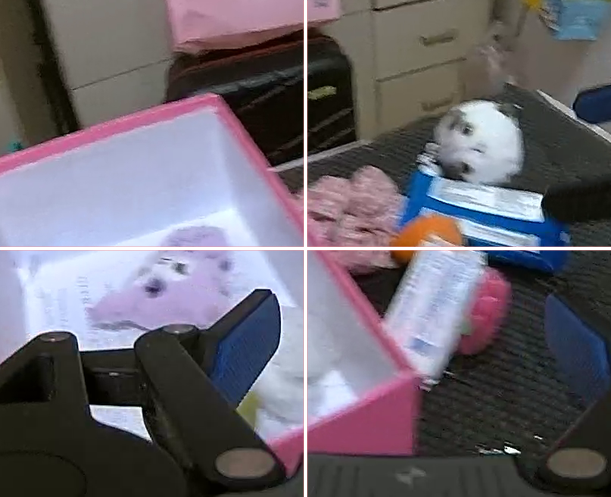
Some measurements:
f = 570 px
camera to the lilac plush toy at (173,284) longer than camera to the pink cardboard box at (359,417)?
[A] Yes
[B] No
A
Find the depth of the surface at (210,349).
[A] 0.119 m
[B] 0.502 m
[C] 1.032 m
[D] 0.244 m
A
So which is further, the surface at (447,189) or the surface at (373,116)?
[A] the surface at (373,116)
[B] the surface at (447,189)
A
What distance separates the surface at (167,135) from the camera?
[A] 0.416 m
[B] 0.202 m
A
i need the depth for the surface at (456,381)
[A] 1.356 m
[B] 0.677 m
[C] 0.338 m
C
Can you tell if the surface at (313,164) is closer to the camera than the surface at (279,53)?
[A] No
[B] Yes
B
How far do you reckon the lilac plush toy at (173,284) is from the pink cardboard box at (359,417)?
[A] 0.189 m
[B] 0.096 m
A
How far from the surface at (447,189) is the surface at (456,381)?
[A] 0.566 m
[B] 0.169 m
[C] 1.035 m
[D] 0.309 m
B
